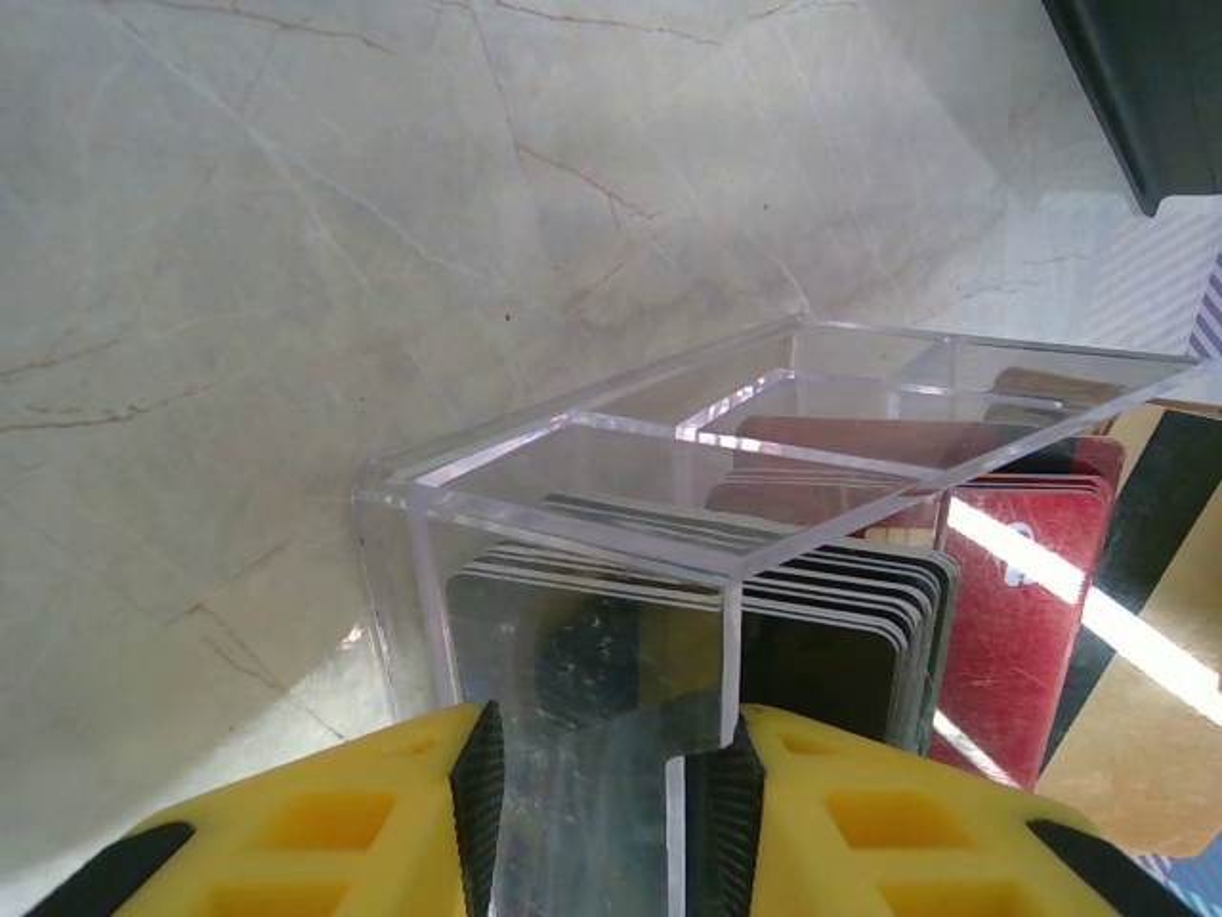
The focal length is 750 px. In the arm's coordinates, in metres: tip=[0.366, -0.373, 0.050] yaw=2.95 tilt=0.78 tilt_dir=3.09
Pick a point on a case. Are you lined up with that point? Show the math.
Case: pixel (631, 461)
Going straight down, the gripper lands at: (606, 744)
Error right in the image: about 0.020 m
Error up in the image: about 0.028 m
Image right, in the arm's axes = (cos(yaw), sin(yaw)) = (cos(2.95), sin(2.95)) = (-0.982, 0.190)
Image up, in the arm's axes = (-sin(yaw), cos(yaw)) = (-0.190, -0.982)
Move = error right * image right + error up * image up = 0.020 * (-0.982, 0.190) + 0.028 * (-0.190, -0.982) = (-0.025, -0.024) m
Goal = tip + move = (0.366, -0.373) + (-0.025, -0.024) = (0.341, -0.397) m
Length of the move = sqrt((-0.025)^2 + (-0.024)^2) = 0.035 m
Lined up (within 0.02 m)? 0.035 >= 0.02, so no
